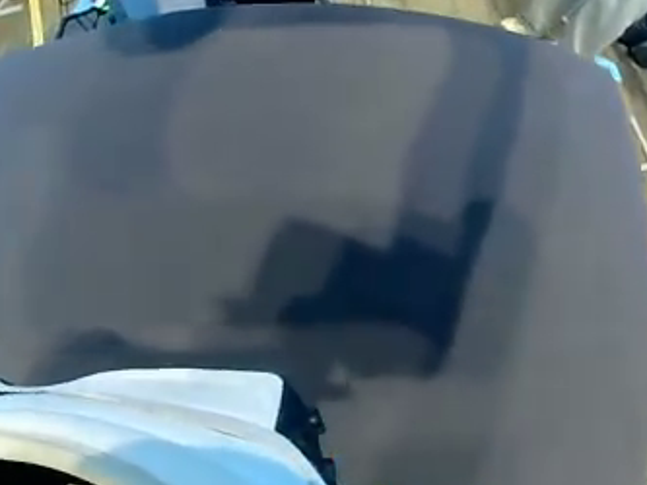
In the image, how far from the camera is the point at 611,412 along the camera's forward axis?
1.178 ft

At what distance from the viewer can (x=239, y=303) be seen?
361 mm

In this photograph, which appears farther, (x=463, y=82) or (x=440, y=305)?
(x=463, y=82)

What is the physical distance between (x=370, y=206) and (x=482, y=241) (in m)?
0.118

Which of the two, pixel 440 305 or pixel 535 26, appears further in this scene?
pixel 535 26

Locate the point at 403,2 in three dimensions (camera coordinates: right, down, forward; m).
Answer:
(0.291, -0.977, 1.419)

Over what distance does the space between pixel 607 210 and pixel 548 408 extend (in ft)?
0.824

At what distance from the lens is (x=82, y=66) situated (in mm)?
418

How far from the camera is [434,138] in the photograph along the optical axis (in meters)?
0.413

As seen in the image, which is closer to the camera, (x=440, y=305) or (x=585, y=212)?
(x=440, y=305)

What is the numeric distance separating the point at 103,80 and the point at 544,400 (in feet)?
1.994

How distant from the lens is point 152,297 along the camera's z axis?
0.358 metres

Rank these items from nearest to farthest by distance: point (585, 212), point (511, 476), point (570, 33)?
point (511, 476)
point (585, 212)
point (570, 33)

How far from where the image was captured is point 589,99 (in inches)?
17.83

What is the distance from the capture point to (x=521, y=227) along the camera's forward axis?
15.69 inches

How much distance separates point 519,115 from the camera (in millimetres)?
432

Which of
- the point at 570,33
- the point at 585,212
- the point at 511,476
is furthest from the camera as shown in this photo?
the point at 570,33

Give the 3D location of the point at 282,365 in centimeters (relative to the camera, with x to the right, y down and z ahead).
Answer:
(-3.7, 10.8, 35.0)

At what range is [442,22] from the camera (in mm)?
457

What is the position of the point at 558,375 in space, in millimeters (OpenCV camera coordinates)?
(248, 129, 365)

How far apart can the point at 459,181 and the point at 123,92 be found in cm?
37.9

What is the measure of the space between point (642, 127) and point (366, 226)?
71.51 inches

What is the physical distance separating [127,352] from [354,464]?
0.782 ft
